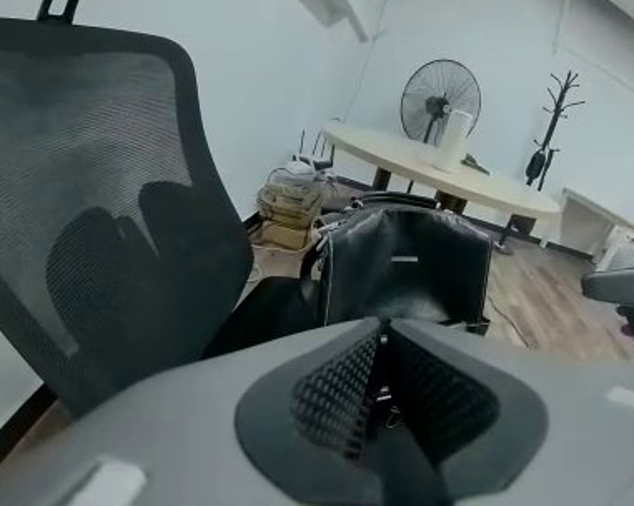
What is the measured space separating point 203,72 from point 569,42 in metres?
2.994

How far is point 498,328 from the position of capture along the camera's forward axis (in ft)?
3.604

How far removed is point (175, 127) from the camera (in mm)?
430

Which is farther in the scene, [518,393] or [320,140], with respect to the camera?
[320,140]

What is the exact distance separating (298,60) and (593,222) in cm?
345.8

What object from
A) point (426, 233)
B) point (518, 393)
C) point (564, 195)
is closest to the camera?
point (518, 393)

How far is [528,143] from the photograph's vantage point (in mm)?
1619

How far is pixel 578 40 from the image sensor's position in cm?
97.7

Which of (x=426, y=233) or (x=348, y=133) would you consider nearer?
(x=426, y=233)

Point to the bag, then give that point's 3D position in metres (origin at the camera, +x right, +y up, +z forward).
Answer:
(405,263), at (0.116, -0.017, 0.322)

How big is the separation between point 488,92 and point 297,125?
1.696 meters

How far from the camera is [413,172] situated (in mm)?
513

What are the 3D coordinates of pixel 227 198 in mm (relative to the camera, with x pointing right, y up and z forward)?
(-186, 105, 511)

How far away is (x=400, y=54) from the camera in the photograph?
63.92 inches

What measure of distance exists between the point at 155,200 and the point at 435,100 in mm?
1983

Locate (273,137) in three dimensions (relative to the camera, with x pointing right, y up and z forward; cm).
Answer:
(-26.6, 64.2, 134.7)

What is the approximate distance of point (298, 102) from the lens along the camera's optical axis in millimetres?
1406

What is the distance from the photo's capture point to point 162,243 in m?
0.375
